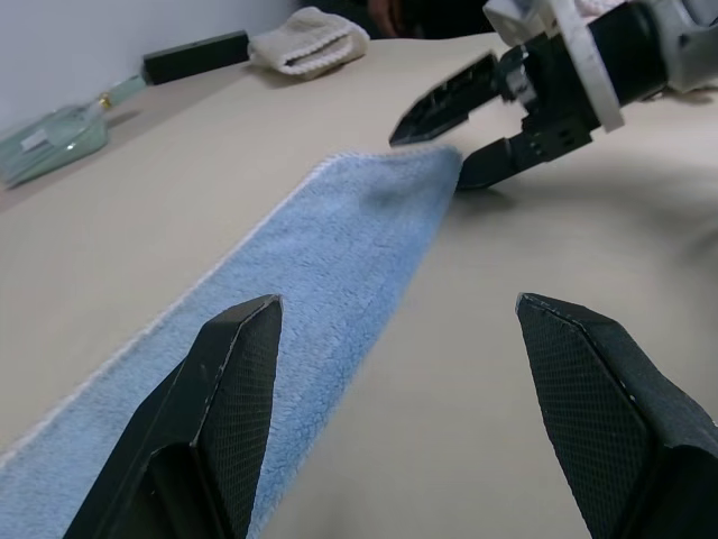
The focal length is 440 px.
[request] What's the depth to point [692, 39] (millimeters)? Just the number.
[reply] 200
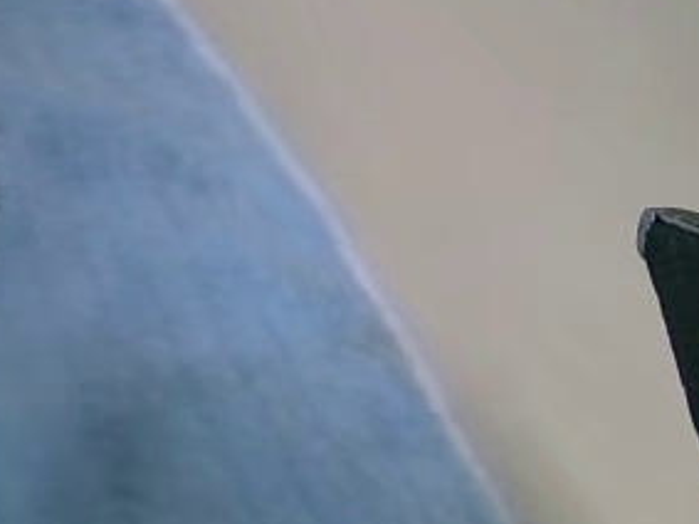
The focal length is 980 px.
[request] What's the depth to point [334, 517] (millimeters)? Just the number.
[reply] 194
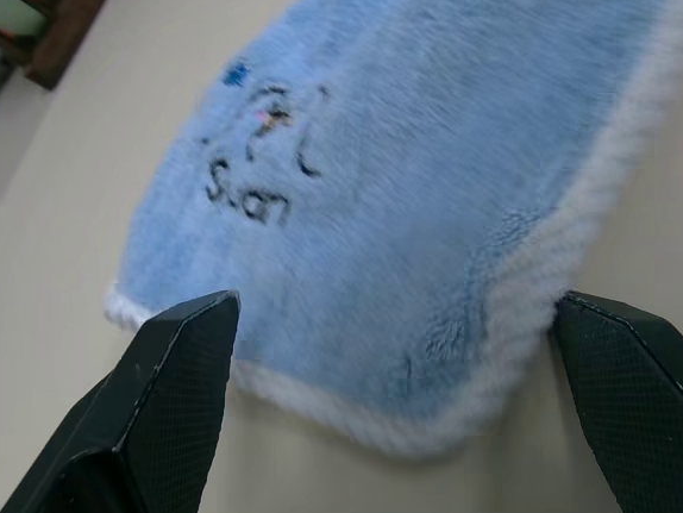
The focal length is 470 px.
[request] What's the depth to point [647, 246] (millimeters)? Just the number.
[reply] 84
